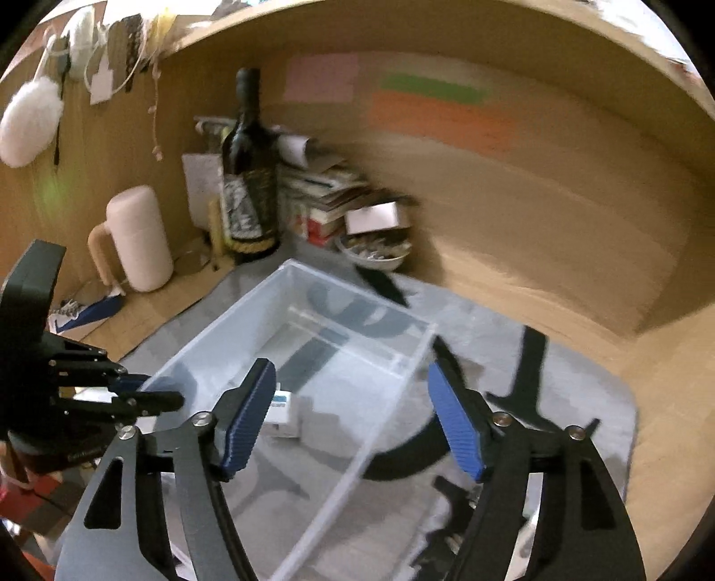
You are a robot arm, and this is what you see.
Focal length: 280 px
> Could you estimate how far the point at <293, 197> is from the camera? Give it in millimeters. No need to be exact. Leave out the unit.
362
> Which is the more distant of the point at <492, 372> and the point at <346, 187>?
point at <346, 187>
> Which has the larger depth value, the point at <407, 210> or the point at <485, 413>?
point at <407, 210>
> Pick the farther one: the point at <419, 80> or the point at <502, 435>.
point at <419, 80>
